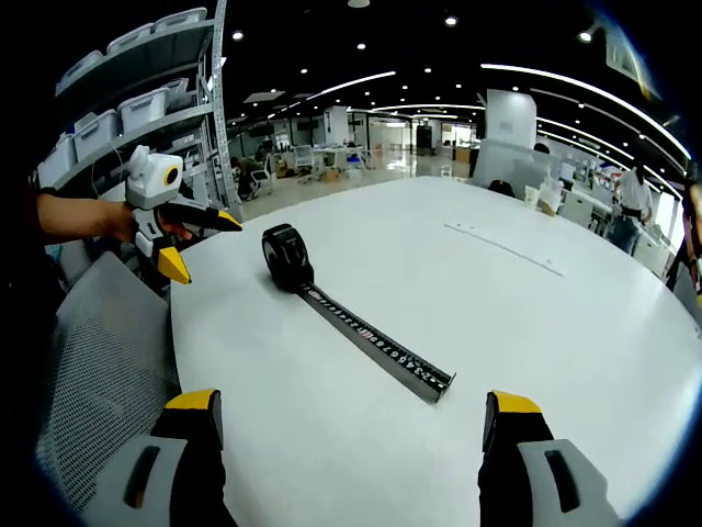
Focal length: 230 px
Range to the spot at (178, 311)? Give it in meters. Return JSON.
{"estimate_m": 0.309}
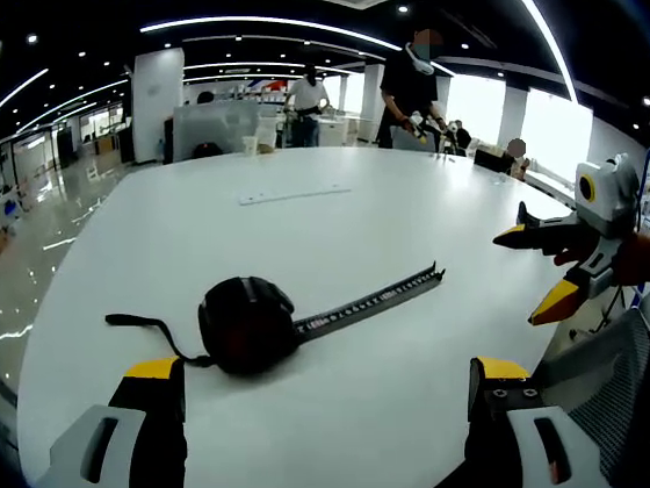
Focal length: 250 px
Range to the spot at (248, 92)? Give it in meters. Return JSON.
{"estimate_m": 5.057}
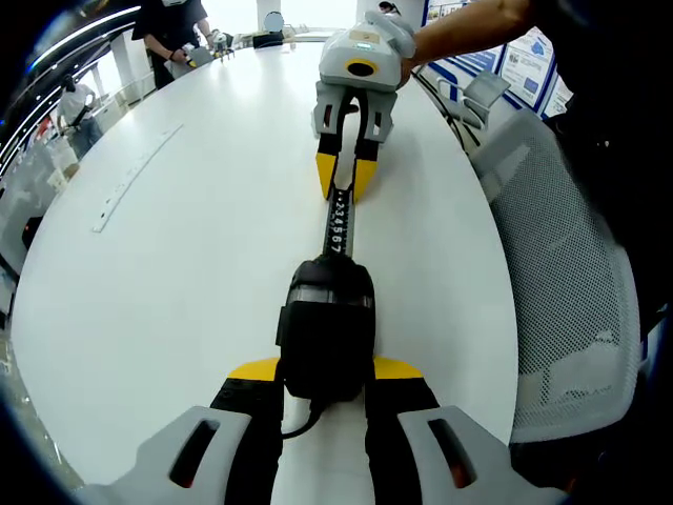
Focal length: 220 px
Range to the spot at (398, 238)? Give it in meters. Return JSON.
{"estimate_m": 0.233}
